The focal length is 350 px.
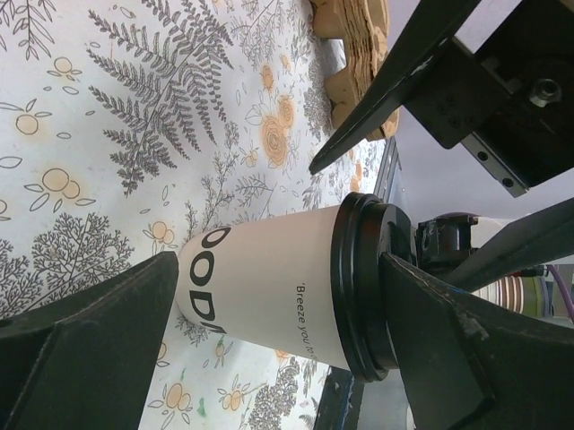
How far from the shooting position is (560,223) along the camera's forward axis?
0.14 metres

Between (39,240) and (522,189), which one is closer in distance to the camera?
(39,240)

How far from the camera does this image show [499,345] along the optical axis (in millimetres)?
68

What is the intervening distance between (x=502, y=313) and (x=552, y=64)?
134 mm

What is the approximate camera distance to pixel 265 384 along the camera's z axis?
0.914ft

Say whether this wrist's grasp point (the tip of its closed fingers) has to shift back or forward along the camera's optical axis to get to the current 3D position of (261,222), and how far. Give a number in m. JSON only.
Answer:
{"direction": "forward", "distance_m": 0.044}

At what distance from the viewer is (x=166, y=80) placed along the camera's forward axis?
0.21m

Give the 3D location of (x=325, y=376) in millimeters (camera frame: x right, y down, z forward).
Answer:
(49, 170, 376)

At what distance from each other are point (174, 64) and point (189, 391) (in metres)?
0.20

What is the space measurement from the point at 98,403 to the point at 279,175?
0.822ft

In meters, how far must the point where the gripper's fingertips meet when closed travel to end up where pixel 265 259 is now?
0.02

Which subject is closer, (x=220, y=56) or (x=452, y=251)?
(x=220, y=56)

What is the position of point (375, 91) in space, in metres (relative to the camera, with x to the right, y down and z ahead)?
(0.045, -0.059, 0.165)

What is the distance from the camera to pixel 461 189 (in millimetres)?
765

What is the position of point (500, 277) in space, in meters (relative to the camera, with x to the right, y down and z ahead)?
(0.097, 0.026, 0.153)

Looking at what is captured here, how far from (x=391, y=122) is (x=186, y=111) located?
0.976 ft

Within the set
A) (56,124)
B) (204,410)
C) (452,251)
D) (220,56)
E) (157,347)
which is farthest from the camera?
(452,251)

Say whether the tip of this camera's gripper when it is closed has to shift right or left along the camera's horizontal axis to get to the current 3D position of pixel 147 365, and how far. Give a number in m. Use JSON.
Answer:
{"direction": "left", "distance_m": 0.044}

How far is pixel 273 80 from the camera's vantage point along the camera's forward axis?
32.1 cm

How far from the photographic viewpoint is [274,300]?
158 millimetres

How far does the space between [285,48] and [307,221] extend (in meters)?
0.24

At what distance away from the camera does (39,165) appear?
0.476 ft

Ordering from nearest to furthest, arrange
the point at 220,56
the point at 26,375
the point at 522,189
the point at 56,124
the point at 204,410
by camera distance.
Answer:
the point at 26,375
the point at 56,124
the point at 522,189
the point at 204,410
the point at 220,56

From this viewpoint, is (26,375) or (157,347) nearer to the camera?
(26,375)

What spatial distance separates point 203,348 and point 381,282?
5.21 inches

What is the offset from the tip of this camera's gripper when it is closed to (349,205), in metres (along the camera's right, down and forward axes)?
(0.033, -0.024, 0.010)

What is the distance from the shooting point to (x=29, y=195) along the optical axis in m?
0.14
